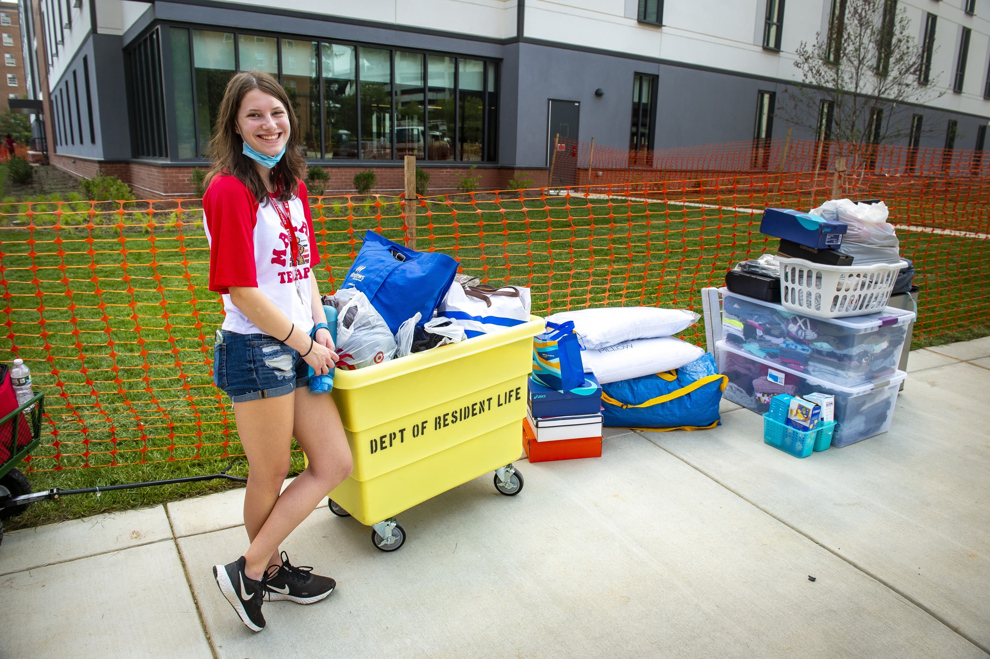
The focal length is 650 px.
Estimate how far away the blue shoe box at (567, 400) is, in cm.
341.0
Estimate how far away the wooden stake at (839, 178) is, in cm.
500.4
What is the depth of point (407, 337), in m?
2.449
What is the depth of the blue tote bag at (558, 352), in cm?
339.1
